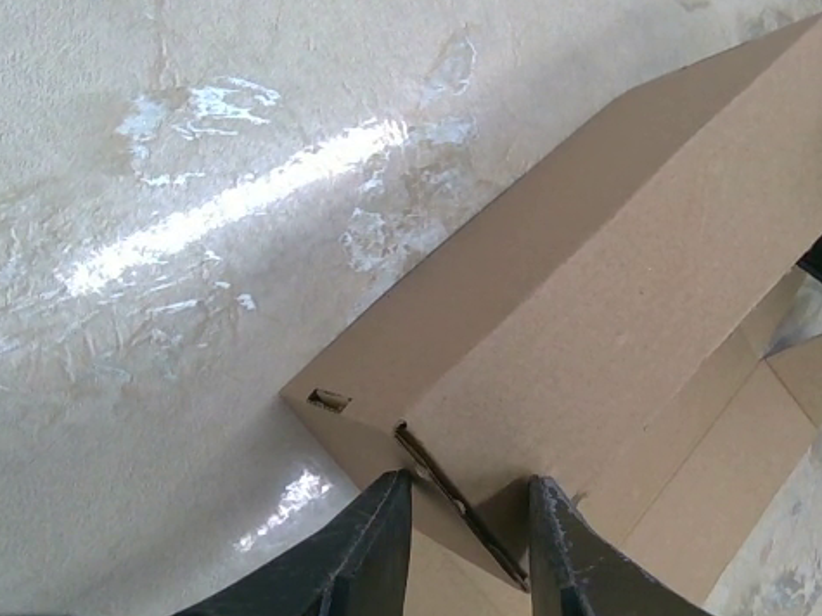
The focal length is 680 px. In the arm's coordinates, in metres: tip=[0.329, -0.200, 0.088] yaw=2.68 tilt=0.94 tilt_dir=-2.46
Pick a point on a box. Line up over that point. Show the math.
Box: pixel (540, 346)
Where the gripper would land: (467, 485)
Error right in the image ≈ 0.014 m
Error up in the image ≈ 0.030 m
Image right, in the arm's axes = (cos(yaw), sin(yaw)) = (cos(2.68), sin(2.68)) = (-0.895, 0.445)
Image up, in the arm's axes = (-sin(yaw), cos(yaw)) = (-0.445, -0.895)
Move = error right × image right + error up × image up = 0.014 × (-0.895, 0.445) + 0.030 × (-0.445, -0.895) = (-0.026, -0.021) m
Goal = tip + move = (0.329, -0.200) + (-0.026, -0.021) = (0.303, -0.221) m
Distance to move = √((-0.026)² + (-0.021)²) = 0.033 m
Lined up to begin with (within 0.02 m)? 0.033 ≥ 0.02, so no
